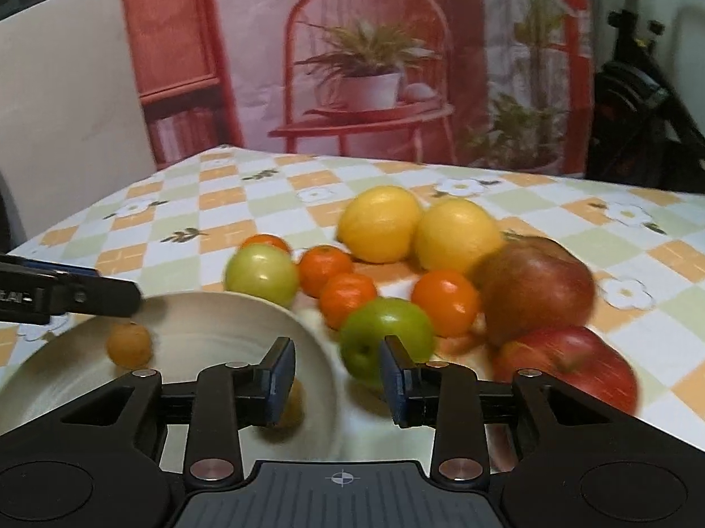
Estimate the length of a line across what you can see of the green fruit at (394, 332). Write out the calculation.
True span ≈ 4.5 cm
Edge pixels: (343, 361), (426, 315)
Span in the image = √((426 − 343)² + (361 − 315)²) = 95 px
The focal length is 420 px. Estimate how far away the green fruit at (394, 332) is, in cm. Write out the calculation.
Distance = focal length × true span ÷ span in the image = 420 × 4.5 ÷ 95 = 19.9 cm
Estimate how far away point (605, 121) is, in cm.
111.7
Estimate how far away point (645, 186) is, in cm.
104.2
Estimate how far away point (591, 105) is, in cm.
109.1
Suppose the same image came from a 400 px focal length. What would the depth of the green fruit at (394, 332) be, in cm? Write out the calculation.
Distance = focal length × true span ÷ span in the image = 400 × 4.5 ÷ 95 = 18.9 cm
